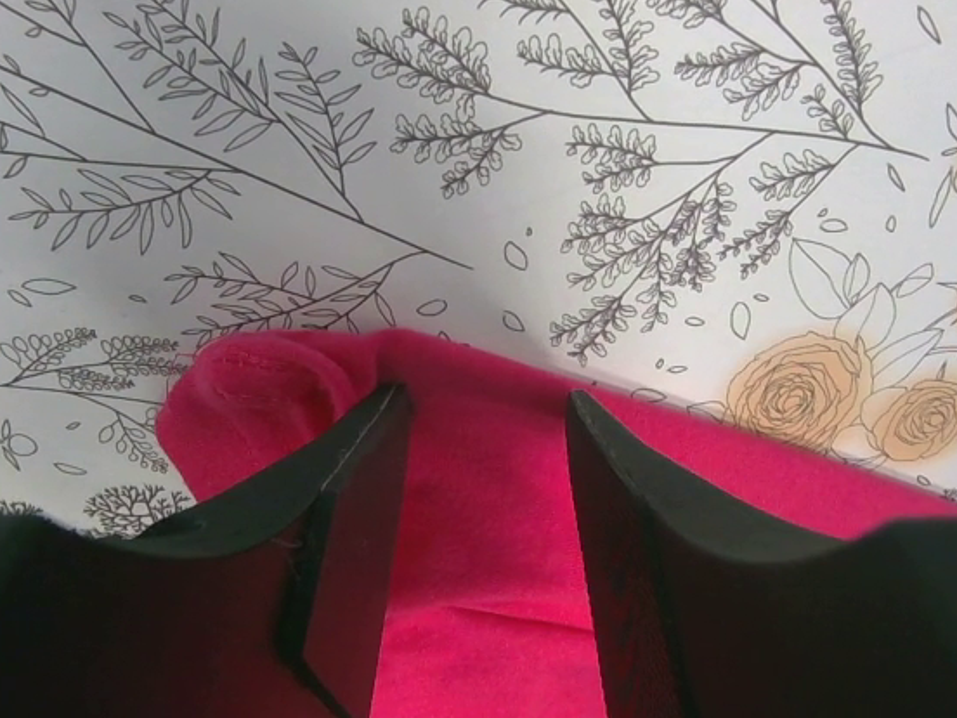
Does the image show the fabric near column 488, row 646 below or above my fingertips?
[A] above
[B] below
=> [B]
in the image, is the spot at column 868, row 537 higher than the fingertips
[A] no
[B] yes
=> [A]
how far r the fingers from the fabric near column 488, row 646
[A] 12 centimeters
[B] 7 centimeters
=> [B]
